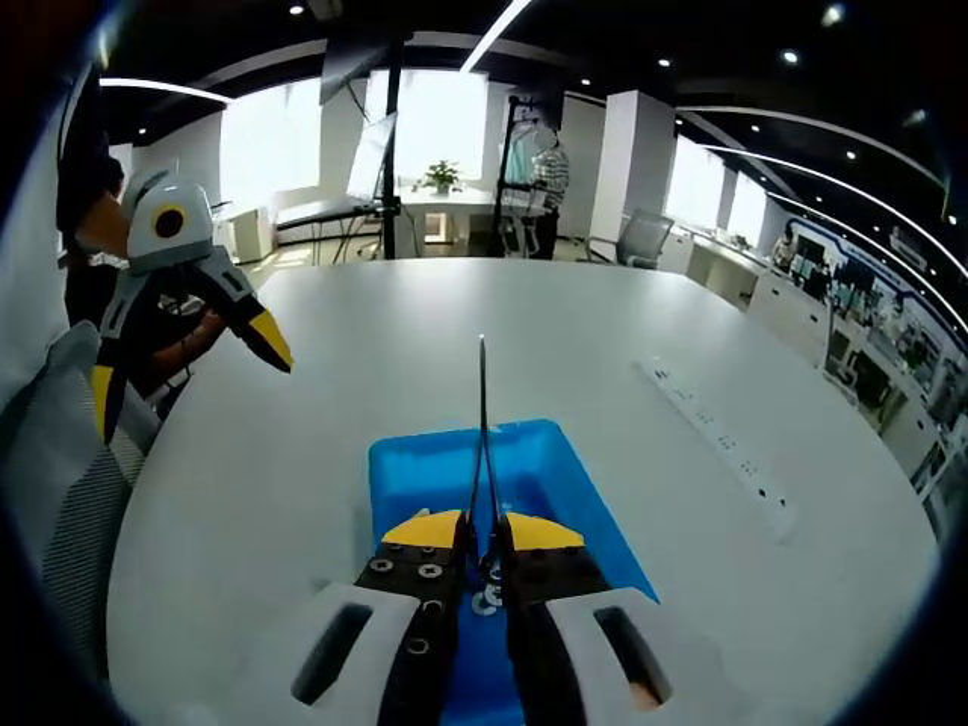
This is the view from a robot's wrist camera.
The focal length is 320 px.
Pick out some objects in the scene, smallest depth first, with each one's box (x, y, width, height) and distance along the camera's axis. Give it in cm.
1. blue plastic tray: [369, 420, 289, 306], 21.9 cm
2. gray office chair: [585, 210, 88, 59], 213.0 cm
3. white desk: [658, 230, 113, 79], 228.6 cm
4. white desk: [395, 188, 149, 71], 230.0 cm
5. white cabinet: [658, 234, 36, 40], 245.1 cm
6. green potted plant: [422, 160, 36, 35], 264.4 cm
7. white cabinet: [231, 207, 43, 56], 283.7 cm

